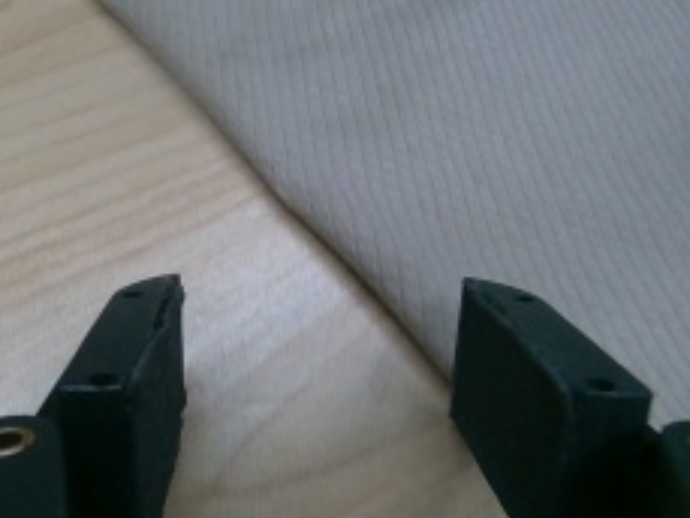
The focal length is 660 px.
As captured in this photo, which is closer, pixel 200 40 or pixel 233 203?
pixel 233 203

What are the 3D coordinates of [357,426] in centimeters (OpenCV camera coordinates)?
(0.2, 2.8, 10.9)

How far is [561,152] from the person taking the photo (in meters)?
0.15

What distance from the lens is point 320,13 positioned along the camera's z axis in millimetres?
166

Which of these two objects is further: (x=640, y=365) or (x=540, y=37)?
(x=540, y=37)

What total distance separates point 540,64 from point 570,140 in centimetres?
2.4

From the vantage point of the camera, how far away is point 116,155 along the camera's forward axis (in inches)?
5.24

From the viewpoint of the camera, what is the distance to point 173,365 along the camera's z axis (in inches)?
3.37

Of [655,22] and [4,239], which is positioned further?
[655,22]

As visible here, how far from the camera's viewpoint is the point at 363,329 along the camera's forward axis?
0.391ft

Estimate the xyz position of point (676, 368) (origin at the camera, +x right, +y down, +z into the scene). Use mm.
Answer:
(55, 19, 116)

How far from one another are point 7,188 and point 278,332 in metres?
0.06

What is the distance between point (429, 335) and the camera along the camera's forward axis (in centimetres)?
11.9

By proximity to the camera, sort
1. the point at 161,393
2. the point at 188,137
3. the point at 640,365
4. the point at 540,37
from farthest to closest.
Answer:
the point at 540,37
the point at 188,137
the point at 640,365
the point at 161,393

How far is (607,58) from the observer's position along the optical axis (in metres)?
0.17

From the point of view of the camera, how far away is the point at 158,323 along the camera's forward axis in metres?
0.08

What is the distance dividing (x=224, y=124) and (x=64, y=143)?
34 mm

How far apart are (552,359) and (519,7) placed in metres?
0.13

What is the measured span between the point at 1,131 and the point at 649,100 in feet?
0.48

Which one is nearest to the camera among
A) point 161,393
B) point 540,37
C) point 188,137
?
point 161,393

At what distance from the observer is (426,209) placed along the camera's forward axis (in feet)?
0.44

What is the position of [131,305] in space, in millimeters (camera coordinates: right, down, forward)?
(-29, 6, 86)

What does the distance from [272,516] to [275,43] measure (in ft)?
0.35
